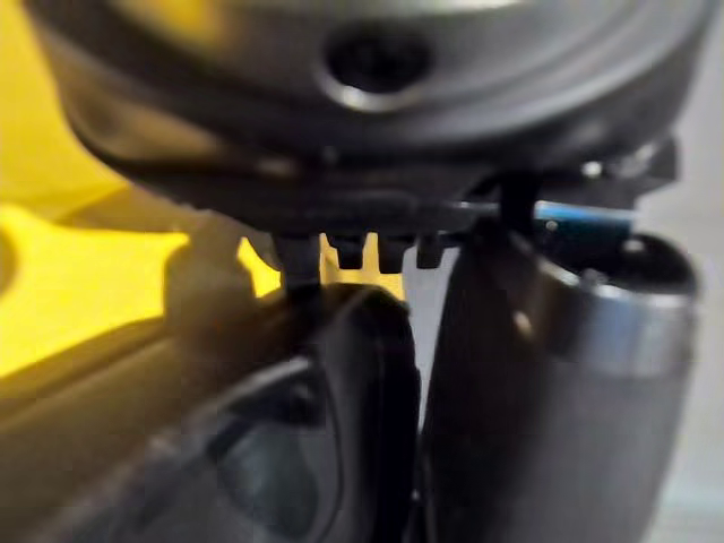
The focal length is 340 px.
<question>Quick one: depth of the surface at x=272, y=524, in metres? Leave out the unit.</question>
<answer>0.070</answer>
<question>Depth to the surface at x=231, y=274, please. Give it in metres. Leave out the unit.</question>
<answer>0.096</answer>
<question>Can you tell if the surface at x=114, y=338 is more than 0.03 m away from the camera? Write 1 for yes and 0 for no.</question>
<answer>1</answer>
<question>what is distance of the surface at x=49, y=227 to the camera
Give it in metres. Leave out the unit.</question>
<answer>0.066</answer>
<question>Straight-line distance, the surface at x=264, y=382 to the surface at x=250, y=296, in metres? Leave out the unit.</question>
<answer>0.048</answer>
